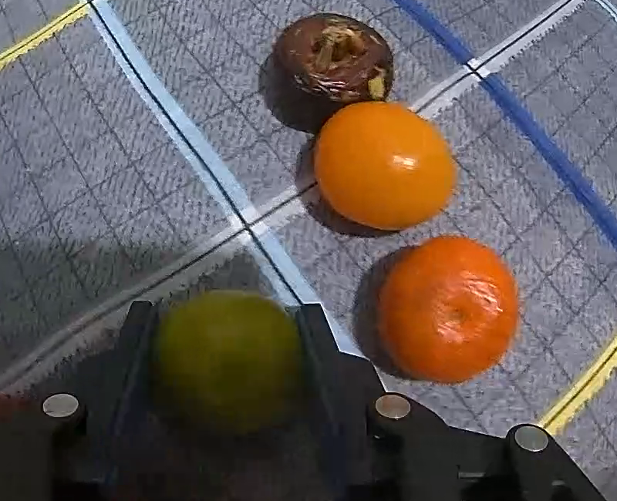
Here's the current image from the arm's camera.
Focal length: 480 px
Along the camera's viewing axis, point 430,116 is 0.154m out.
The depth at point 199,125 is 0.147m.
Depth-wise, of point 234,379 and point 319,293, the nearer is point 234,379.
The distance between the lens and point 517,399 is 0.133m.
The photo places point 123,414 at a depth of 0.078m.
The distance separating point 319,293 and point 430,116 is roughly 0.071m.
In this image, the depth of point 191,418 is roughly 0.106m.
The straight-line distance between point 199,125 and point 234,379 is 0.085m.
